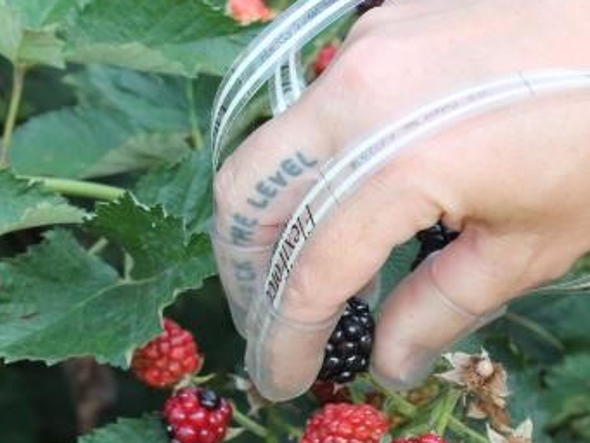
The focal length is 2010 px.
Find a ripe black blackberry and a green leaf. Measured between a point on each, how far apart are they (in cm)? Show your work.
Ripe black blackberry: at (350, 345), depth ≈ 47.0 cm
Green leaf: at (80, 295), depth ≈ 51.0 cm
Gap in the image plane ≈ 7.3 cm
Depth gap = 51.0 - 47.0 = 4.0 cm
Straight-line distance = sqrt(gap in the image plane^2 + depth gap^2) = sqrt(7.3^2 + 4.0^2) = 8.3 cm
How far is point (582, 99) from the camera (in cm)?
41.9
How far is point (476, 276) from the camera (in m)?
0.442
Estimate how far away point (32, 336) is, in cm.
49.3
